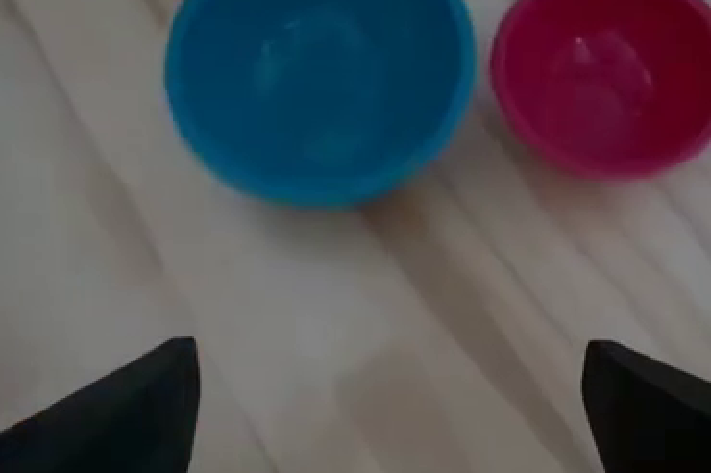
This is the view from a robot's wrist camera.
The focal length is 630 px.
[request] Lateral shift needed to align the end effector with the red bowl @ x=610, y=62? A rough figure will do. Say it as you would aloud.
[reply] right one hundred thirty-nine millimetres
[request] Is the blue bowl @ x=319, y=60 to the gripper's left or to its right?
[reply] left
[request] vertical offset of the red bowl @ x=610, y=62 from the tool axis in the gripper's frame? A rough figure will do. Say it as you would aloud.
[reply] up thirty-five millimetres
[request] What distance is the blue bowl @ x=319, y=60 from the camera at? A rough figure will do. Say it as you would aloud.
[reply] three hundred sixty-four millimetres
